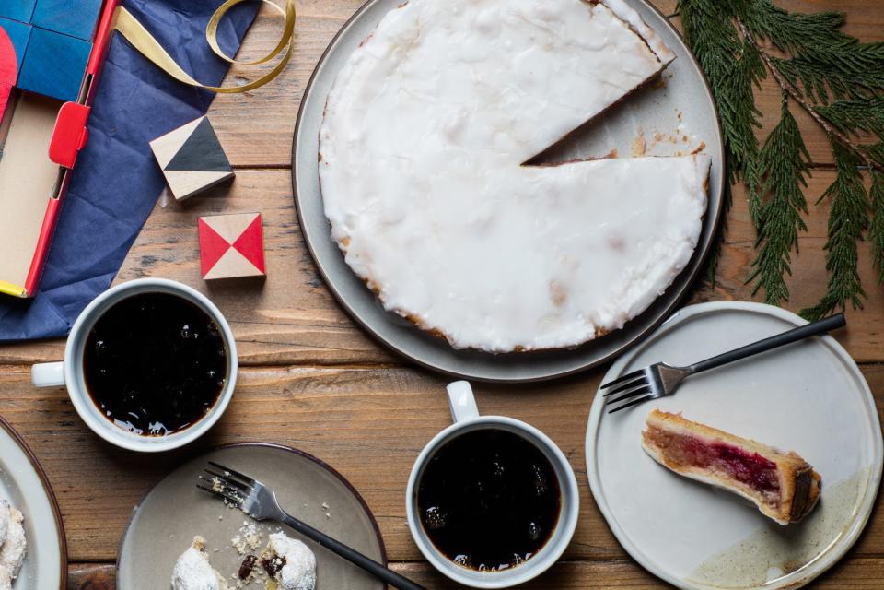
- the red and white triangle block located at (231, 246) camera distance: 66.0 centimeters
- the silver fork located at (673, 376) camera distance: 66.9 centimeters
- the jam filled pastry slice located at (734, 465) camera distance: 66.4 centimeters
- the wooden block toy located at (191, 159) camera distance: 66.6 centimeters
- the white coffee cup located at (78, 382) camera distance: 63.1 centimeters
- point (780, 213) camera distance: 68.3 centimeters
